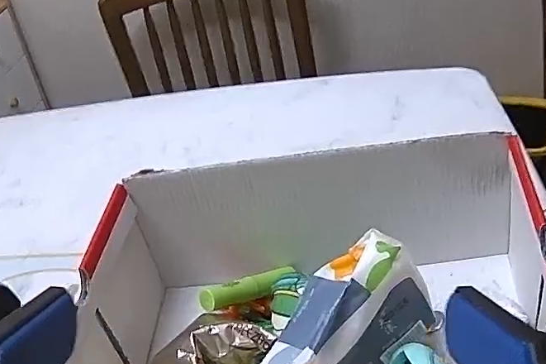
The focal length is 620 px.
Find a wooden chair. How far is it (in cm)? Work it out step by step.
Position in the image: (211, 22)
Edges: (105, 33), (308, 10)
Span in pixels = sqrt((308 - 105)^2 + (33 - 10)^2) = 204 px
True span: about 44.7 cm
Distance = focal length * true span / span in pixels = 620 * 44.7 / 204 = 135.9 cm
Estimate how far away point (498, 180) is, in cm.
40.3
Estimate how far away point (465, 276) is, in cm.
42.9
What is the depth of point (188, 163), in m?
0.651
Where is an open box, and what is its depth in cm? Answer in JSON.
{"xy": [521, 202], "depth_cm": 35.3}
